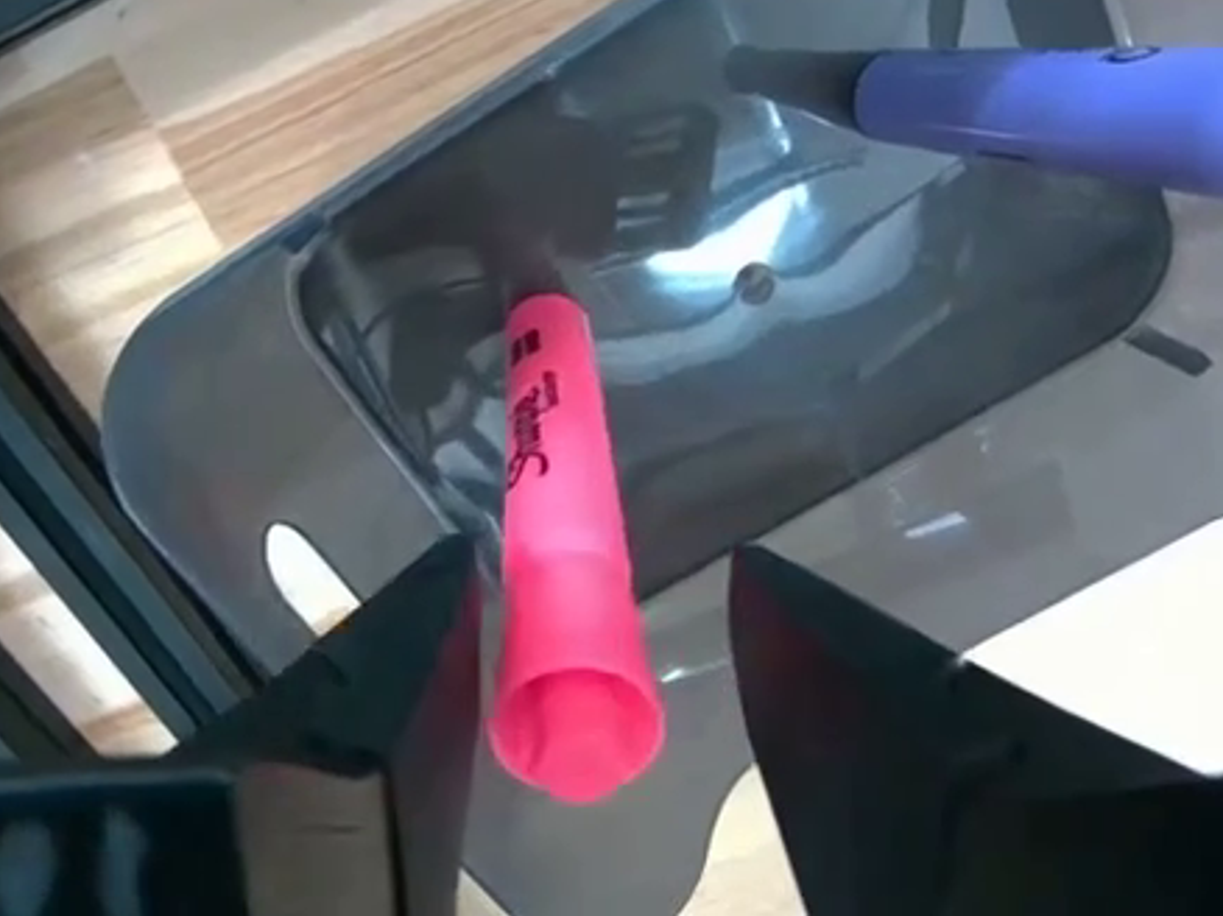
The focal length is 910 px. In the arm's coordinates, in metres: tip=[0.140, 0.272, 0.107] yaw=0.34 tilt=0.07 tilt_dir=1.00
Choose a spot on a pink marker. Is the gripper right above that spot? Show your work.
Pink marker: at (579, 710)
Going straight down, the gripper lands at: (619, 582)
Offset right in the image: about -0.007 m
Offset up in the image: about -0.004 m
Image right, in the arm's axes = (cos(yaw), sin(yaw)) = (cos(0.34), sin(0.34)) = (0.943, 0.333)
Image up, in the arm's axes = (-sin(yaw), cos(yaw)) = (-0.333, 0.943)
Move = offset right * image right + offset up * image up = -0.007 * (0.943, 0.333) + (-0.004) * (-0.333, 0.943) = (-0.005, -0.006) m
Goal = tip + move = (0.140, 0.272) + (-0.005, -0.006) = (0.135, 0.266) m
Length of the move = sqrt((-0.005)^2 + (-0.006)^2) = 0.008 m
Lined up (within 0.02 m)? 0.008 < 0.02, so yes
